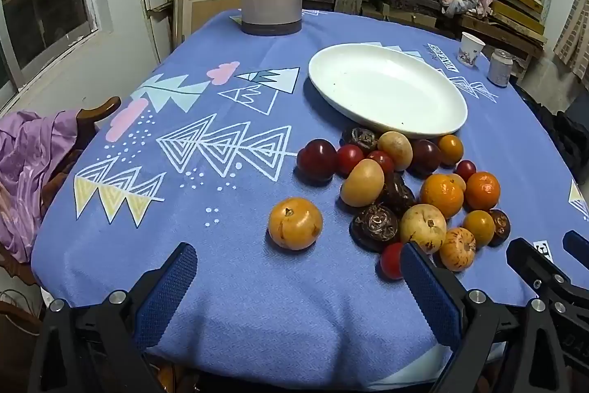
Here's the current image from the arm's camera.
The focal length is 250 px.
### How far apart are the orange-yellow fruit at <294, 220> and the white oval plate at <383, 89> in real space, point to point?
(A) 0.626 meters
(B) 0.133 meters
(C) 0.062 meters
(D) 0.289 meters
(D)

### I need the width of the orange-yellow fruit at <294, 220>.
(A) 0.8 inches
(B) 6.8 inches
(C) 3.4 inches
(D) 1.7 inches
(D)

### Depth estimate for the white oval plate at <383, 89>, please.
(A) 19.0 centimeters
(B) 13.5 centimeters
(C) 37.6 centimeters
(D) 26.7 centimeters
(C)

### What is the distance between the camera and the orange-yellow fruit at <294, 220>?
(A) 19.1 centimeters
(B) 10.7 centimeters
(A)

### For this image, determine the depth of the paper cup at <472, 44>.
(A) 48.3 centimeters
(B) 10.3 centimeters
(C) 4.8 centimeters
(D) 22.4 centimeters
(A)

